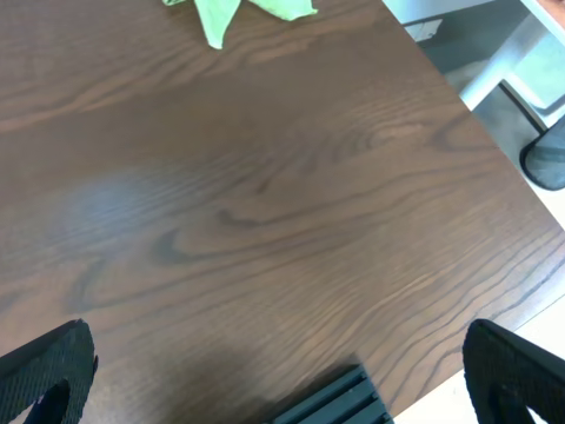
Prompt: I need to know: is the point at (47, 124) over 8.1 inches from the camera? (Y/N)
Response: Y

Prompt: Need depth of the point at (244, 336) from the camera. Reply in plain English.
Response: About 14.9 inches from the camera.

Prompt: I'm checking: the point at (165, 403) further than 10 inches from the camera? (Y/N)
Response: Y

Prompt: Given the point at (552, 101) and the point at (336, 139), return the one closer to the camera. Reply in plain English.
Response: The point at (336, 139) is the nearer one.

Prompt: What distance separates the point at (163, 74) from the camera? Reply in plain English.
Response: 18.9 inches, roughly.

Prompt: Checking: how far is the point at (525, 283) from my camera right now? Reply in plain English.
Response: Looks like 18.4 inches.

Prompt: If I drew a straight line from the point at (525, 283) to the point at (336, 139), how long would it be? Reply in plain English.
Response: Straight line: 11.4 inches.

